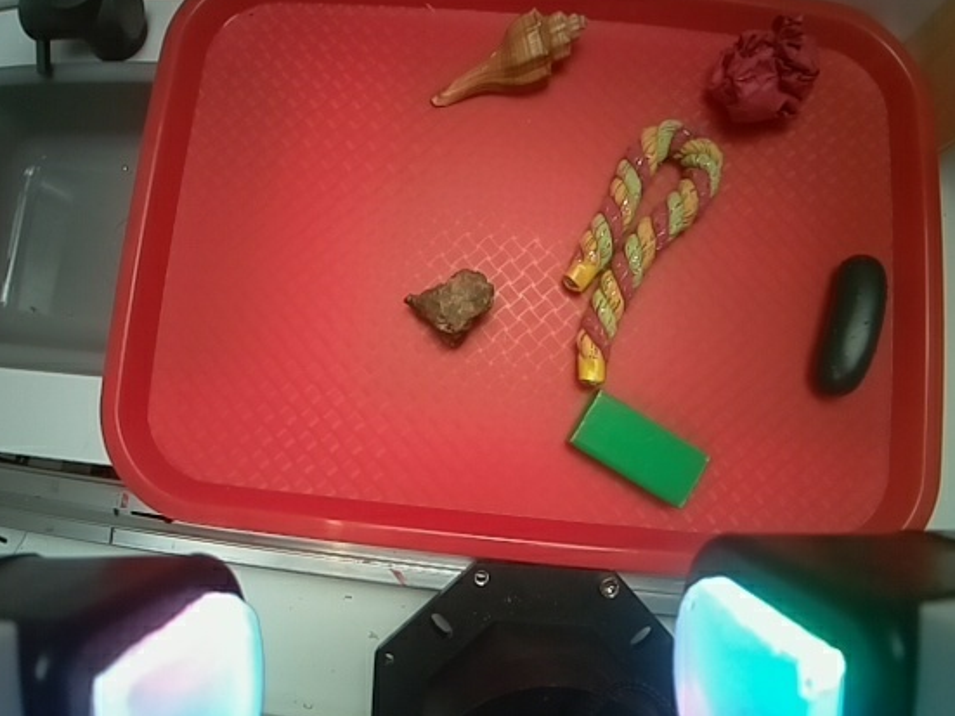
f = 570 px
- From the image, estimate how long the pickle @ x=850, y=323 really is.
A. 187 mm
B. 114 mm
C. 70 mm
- C
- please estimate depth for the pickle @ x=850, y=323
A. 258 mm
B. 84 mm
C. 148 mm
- A
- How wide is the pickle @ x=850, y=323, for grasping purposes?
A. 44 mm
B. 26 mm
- B
